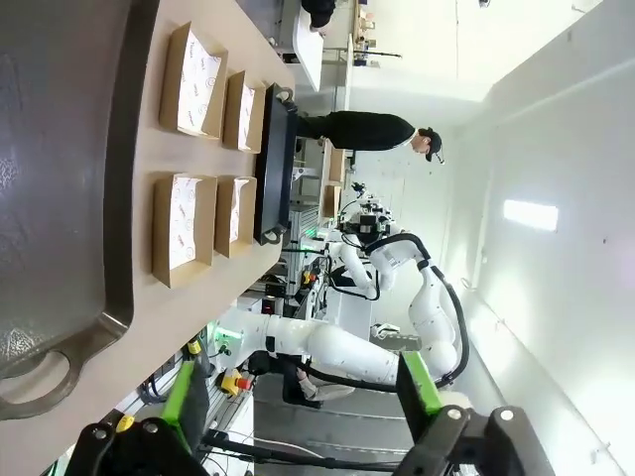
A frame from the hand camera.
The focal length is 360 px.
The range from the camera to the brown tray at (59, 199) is 25.9 centimeters.
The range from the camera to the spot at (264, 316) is 108.8 centimeters.
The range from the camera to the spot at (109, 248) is 33.5 centimeters.
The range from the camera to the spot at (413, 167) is 466.9 centimeters.
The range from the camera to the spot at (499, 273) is 336.0 centimeters.
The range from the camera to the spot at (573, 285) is 215.4 centimeters.
